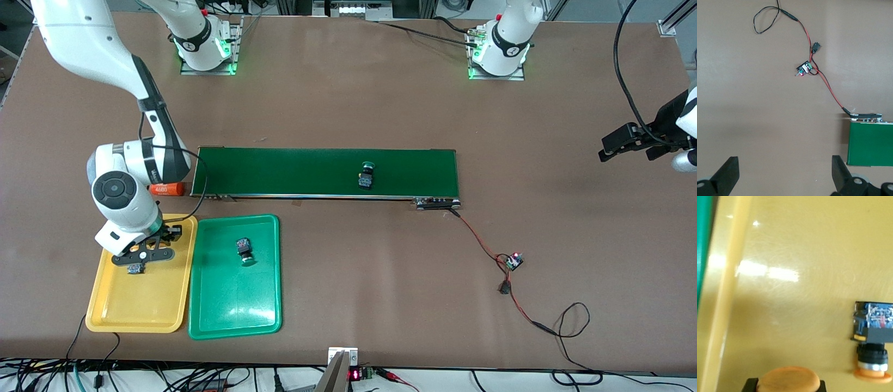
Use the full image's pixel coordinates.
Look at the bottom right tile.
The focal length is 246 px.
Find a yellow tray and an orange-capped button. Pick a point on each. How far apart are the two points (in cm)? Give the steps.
Yellow tray: at (808, 248), depth ~ 23.9 cm
Orange-capped button: at (788, 386), depth ~ 13.5 cm
Offset in the image plane ~ 10.1 cm
Depth offset = 23.9 - 13.5 = 10.4 cm
Total distance = sqrt(offset in the image plane**2 + depth offset**2) = sqrt(10.1**2 + 10.4**2) = 14.5 cm
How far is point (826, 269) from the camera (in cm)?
24.6
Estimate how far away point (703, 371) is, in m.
0.198
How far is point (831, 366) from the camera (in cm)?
25.6
